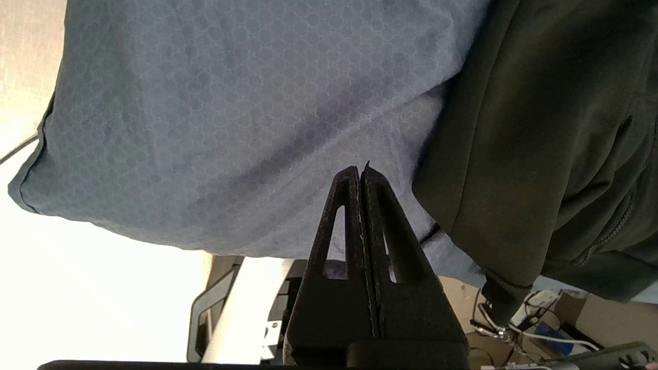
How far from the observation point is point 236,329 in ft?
2.23

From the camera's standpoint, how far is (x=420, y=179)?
232 mm

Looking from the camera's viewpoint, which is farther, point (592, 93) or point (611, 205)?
point (611, 205)

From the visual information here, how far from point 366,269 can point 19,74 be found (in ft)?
3.04

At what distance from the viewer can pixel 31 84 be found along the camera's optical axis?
697 mm

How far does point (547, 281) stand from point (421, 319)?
0.45 m

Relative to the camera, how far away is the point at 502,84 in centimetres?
20.3

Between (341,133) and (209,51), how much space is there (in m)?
0.08

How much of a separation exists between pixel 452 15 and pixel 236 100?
0.13 m

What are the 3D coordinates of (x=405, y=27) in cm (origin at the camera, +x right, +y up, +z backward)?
(4.3, 9.3, -18.8)

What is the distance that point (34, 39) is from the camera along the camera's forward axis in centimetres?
67.0

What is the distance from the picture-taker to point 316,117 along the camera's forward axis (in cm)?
19.6

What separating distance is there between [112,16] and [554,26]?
24.5cm

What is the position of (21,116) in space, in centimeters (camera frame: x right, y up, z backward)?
(-67.1, 16.0, -71.0)

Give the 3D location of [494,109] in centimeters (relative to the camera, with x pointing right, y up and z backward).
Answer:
(10.3, 5.1, -20.7)

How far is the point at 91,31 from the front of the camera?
0.17 m

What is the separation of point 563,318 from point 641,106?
5.791 ft

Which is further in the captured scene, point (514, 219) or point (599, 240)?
point (599, 240)

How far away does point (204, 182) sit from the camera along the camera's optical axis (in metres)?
0.20

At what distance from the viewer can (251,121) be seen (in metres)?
0.19
